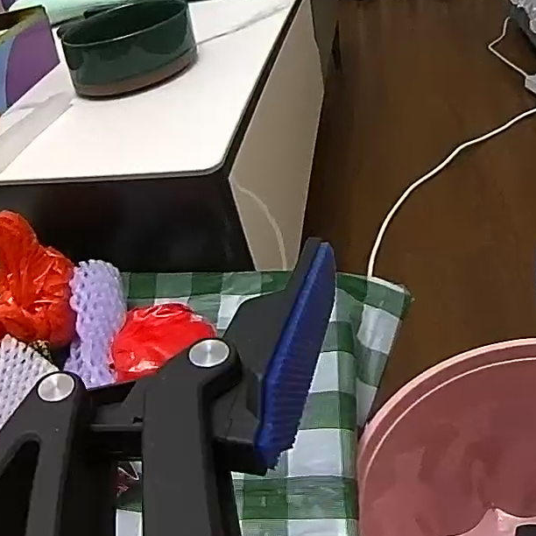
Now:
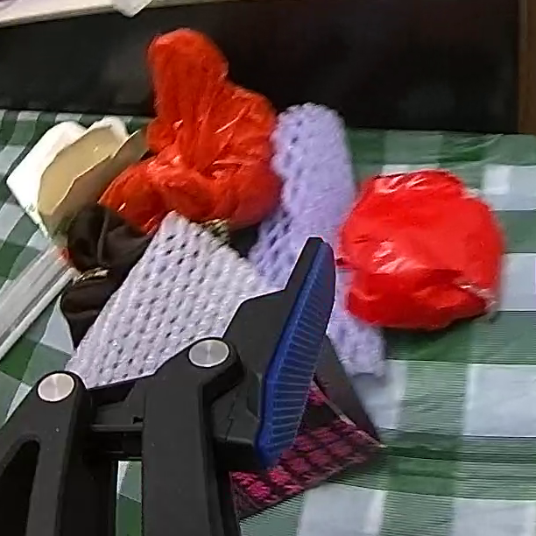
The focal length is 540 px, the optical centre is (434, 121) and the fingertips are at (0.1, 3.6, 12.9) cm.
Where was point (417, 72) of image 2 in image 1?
[181, 226]
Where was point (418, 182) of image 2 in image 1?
[160, 312]
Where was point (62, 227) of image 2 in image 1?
out of view
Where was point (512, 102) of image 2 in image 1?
[248, 243]
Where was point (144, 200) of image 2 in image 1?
out of view
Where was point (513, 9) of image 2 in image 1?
[222, 182]
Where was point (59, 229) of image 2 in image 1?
out of view
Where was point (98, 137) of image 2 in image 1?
out of view
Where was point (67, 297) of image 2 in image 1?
out of view
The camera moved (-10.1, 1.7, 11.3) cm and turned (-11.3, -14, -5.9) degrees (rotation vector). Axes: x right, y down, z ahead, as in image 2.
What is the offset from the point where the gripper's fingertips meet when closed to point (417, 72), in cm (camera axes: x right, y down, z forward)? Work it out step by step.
In image 1: (181, 226)
Lens distortion: too large to triangulate
Depth ≈ 30.0 cm
Right of the camera = (x − centre x) × depth ÷ focal length = (417 − 434) × 30.0 ÷ 540 = -0.9 cm
Down from the camera = (y − centre y) × depth ÷ focal length = (72 − 121) × 30.0 ÷ 540 = -2.7 cm
From the fingertips = (right, down, depth) − fingertips = (-0.9, -2.7, 30.0) − (0.1, 3.6, 12.9) = (-1.0, -6.3, 17.1) cm
Would the fingertips close on that exact spot? no
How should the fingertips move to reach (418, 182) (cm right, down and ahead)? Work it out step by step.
In image 1: (160, 312)
Lens distortion: too large to triangulate
Depth ≈ 25.2 cm
Right of the camera = (x − centre x) × depth ÷ focal length = (418 − 434) × 25.2 ÷ 540 = -0.7 cm
Down from the camera = (y − centre y) × depth ÷ focal length = (182 − 121) × 25.2 ÷ 540 = 2.8 cm
From the fingertips = (right, down, depth) − fingertips = (-0.7, 2.8, 25.2) − (0.1, 3.6, 12.9) = (-0.8, -0.8, 12.3) cm
Would the fingertips close on that exact spot? no
